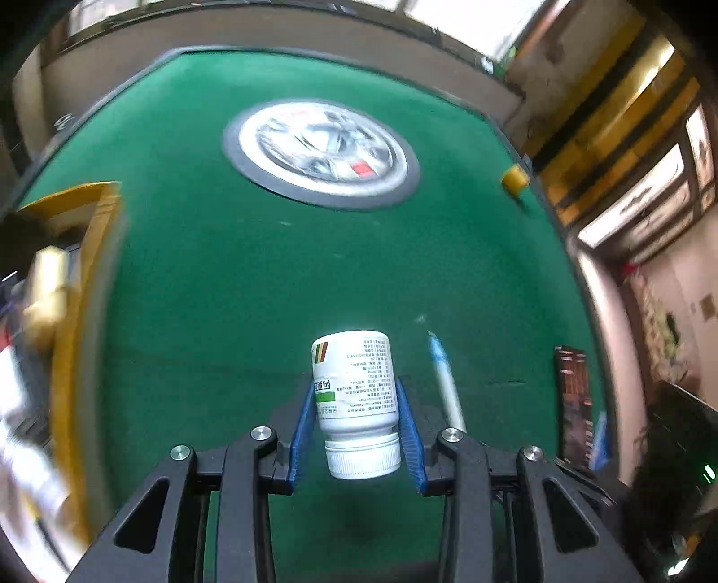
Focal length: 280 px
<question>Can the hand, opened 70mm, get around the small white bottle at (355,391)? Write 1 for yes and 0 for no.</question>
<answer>1</answer>
